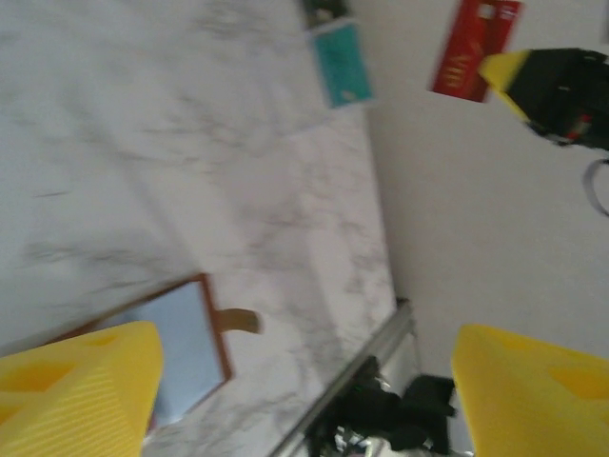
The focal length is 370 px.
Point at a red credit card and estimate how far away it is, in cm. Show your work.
Position in the image: (482, 24)
Opposite edges: (449, 37), (495, 53)
Size in pixels = √((495 - 449)² + (53 - 37)²) = 49 px
Real size ≈ 4.3 cm
Distance from the camera = focal length × real size / size in pixels = 370 × 4.3 / 49 = 32.5 cm
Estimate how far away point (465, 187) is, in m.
0.69
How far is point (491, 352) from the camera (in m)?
0.08
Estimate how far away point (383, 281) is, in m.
0.68
